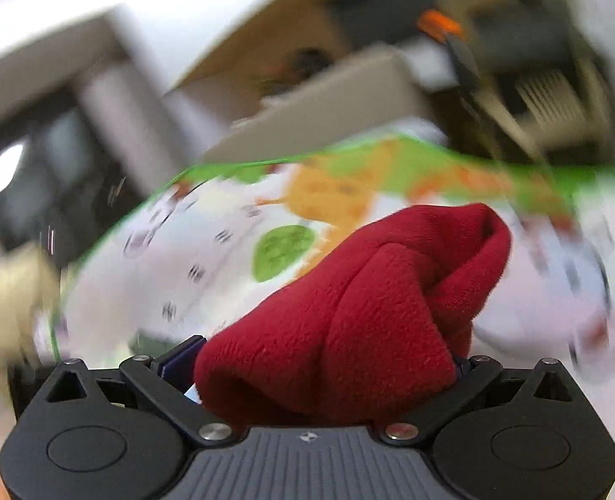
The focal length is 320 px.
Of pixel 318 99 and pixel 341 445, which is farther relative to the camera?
pixel 318 99

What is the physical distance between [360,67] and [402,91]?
207mm

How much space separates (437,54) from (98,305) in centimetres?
143.9

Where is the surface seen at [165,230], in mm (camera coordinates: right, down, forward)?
(-319, -46, 660)

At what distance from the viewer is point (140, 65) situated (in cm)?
236.9

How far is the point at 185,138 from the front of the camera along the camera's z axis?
2.65 metres

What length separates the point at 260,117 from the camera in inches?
62.59

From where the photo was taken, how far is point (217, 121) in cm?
212.2

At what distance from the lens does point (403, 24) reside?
1270 millimetres

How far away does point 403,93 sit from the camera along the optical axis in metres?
1.17

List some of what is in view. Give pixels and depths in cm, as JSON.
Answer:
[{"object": "playmat", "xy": [220, 253], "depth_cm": 63.9}]

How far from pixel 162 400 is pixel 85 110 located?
3154 mm

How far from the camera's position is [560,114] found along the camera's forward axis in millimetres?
676

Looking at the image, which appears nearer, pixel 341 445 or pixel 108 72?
pixel 341 445

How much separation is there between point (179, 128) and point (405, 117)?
2211 millimetres

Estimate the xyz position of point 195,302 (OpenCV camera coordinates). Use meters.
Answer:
(-0.220, 0.101, 0.585)

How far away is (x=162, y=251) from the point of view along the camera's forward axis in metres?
0.63

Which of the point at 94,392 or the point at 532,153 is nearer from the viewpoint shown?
the point at 94,392
